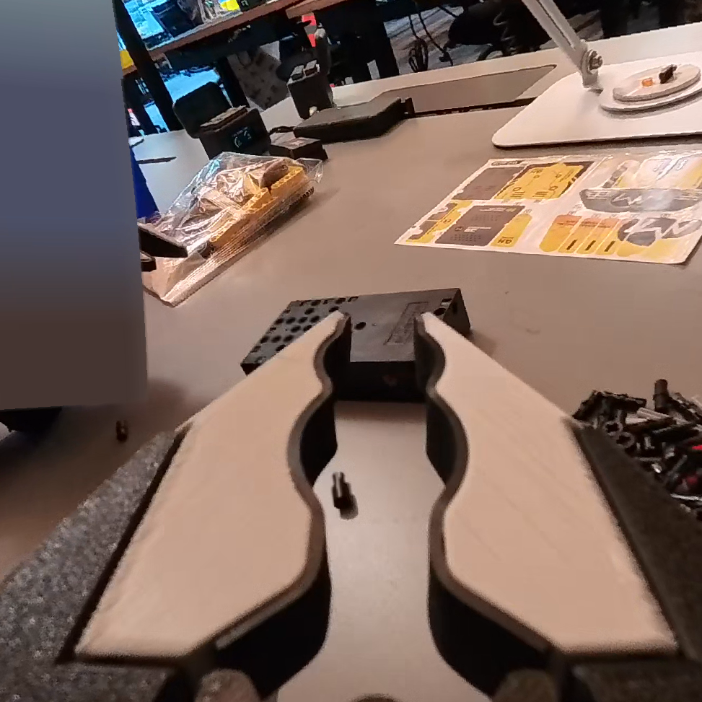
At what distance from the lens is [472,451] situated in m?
0.090

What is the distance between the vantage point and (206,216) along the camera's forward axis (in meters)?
0.520

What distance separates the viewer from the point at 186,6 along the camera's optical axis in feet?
11.883

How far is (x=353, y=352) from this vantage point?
272mm

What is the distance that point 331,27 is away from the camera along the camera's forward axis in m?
2.397

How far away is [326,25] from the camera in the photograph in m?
2.409

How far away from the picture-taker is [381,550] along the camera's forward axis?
207 mm

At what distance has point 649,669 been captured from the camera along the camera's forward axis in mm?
59

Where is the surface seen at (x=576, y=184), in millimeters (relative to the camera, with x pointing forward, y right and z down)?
(380, 152, -109)

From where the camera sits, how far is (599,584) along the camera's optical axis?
0.067m
